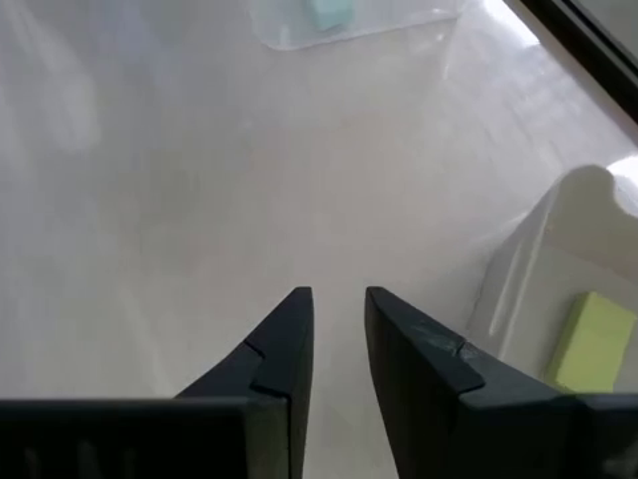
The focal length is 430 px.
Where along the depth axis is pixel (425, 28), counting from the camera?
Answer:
35.0 centimetres
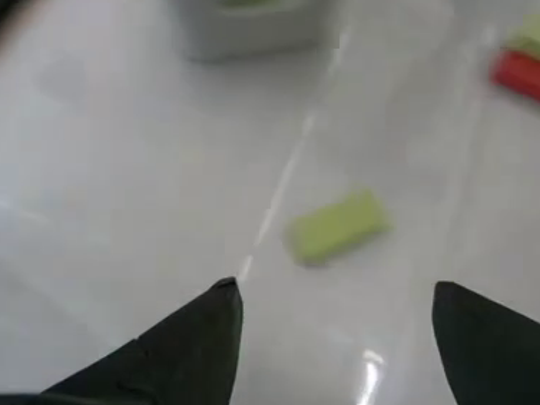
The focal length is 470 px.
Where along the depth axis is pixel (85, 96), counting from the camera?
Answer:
34.9 centimetres
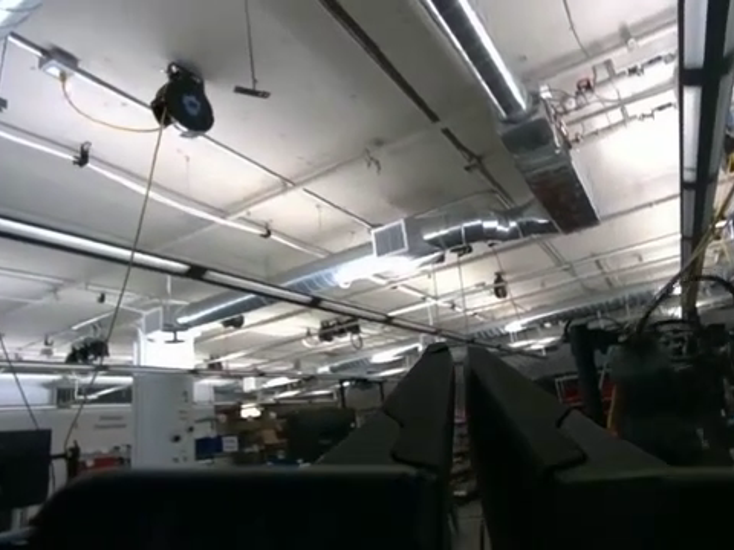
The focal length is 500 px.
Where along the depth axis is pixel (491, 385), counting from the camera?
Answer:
8.2 centimetres
